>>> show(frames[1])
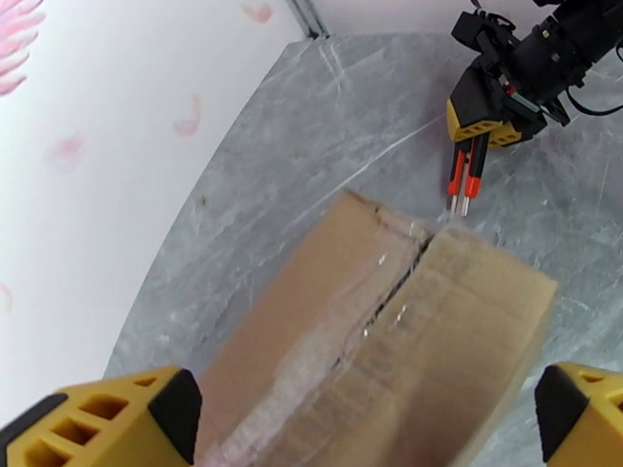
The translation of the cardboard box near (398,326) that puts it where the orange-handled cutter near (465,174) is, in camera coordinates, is 7.7 cm right, 7.7 cm up and 20.5 cm forward.
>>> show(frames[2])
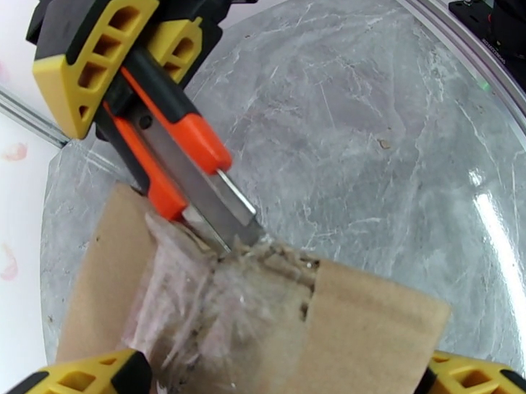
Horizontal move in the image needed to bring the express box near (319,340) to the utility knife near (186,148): left.
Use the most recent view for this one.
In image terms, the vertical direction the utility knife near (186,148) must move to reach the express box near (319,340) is down.
